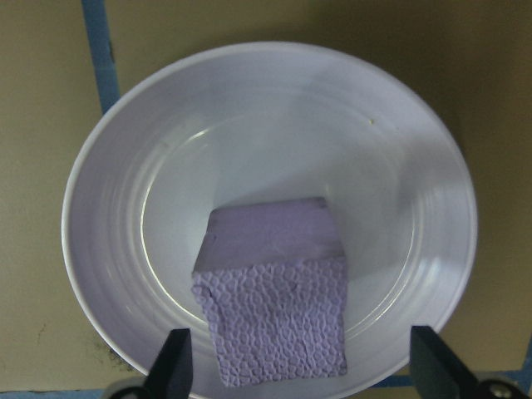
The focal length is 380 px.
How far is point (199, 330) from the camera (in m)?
0.23
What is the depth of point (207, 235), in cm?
17.3
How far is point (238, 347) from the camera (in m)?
0.16
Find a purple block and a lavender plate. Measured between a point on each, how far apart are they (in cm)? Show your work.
Purple block: at (274, 291), depth ≈ 14.7 cm
Lavender plate: at (107, 250), depth ≈ 19.7 cm
Difference in the image plane ≈ 8.6 cm
Depth difference = 19.7 - 14.7 = 5.0 cm
Straight-line distance = √(difference in the image plane² + depth difference²) = √(8.6² + 5.0²) = 9.9 cm
